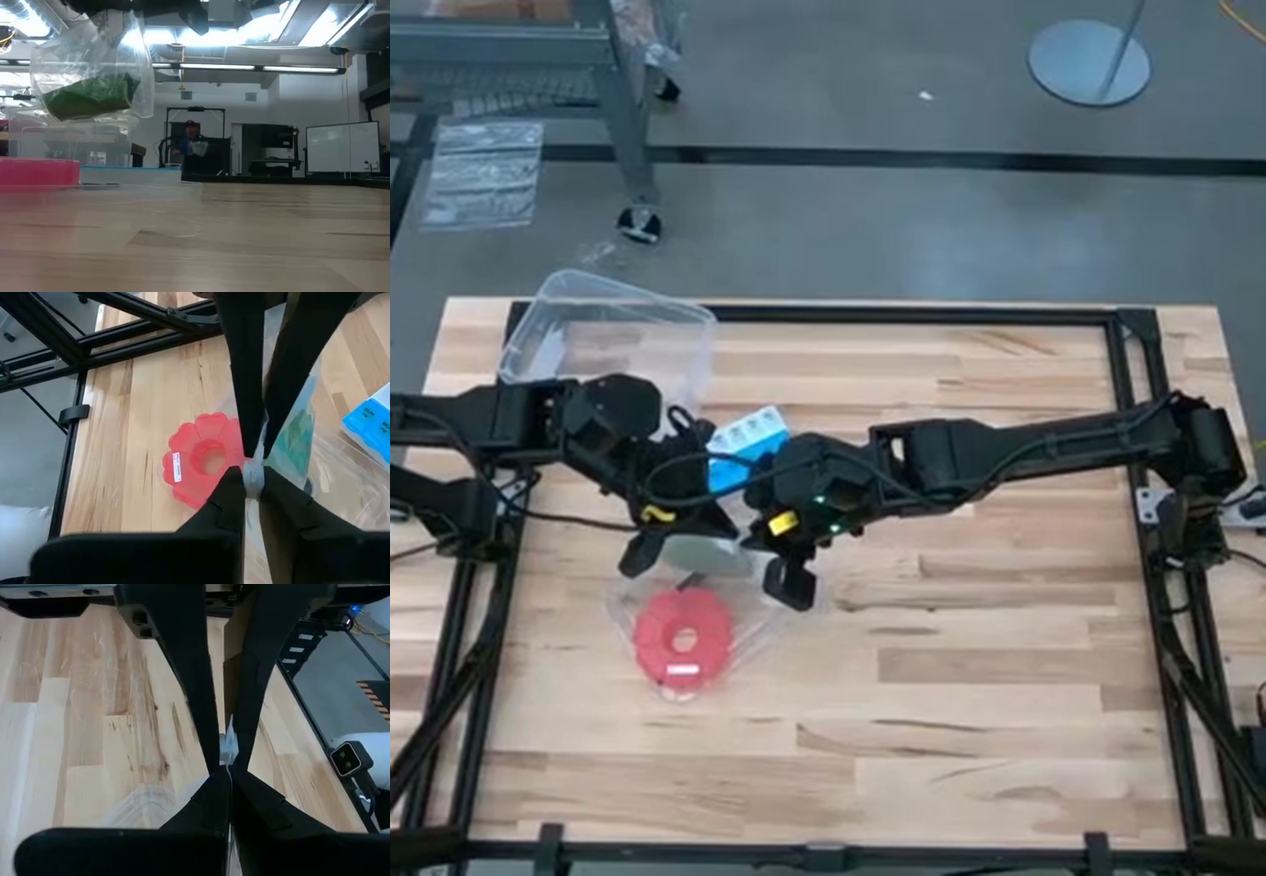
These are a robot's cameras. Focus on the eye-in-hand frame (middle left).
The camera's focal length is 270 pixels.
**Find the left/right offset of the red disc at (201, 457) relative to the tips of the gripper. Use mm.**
Left: 39 mm

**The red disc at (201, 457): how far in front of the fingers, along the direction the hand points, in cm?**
21.3 cm

